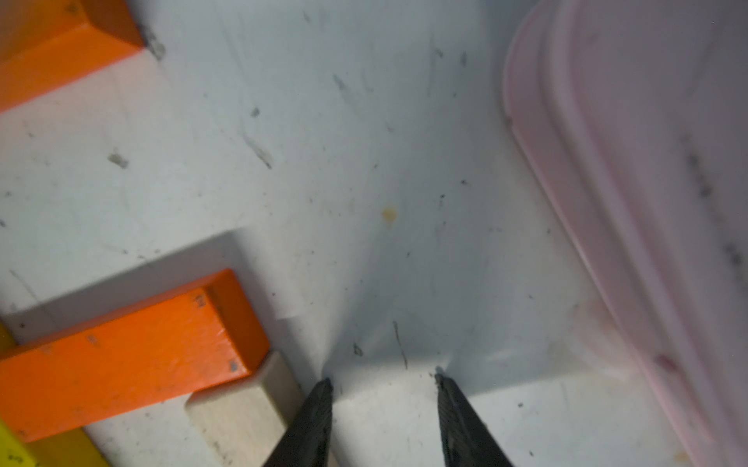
You're looking through the wrist camera. How would you move to aim straight at the yellow block at pixel 66,450? Report lengths in inches. -> 4.6 in to the left; 0.9 in down
Estimate the vertical offset, in the tool frame, from the end-effector axis to the orange block at pixel 180,343. Report lengths in inches. -> 1.2 in up
How far laterally do the gripper fingers have to travel to be aligned with the orange block at pixel 180,343? Report lengths in inches. -> 2.2 in to the left
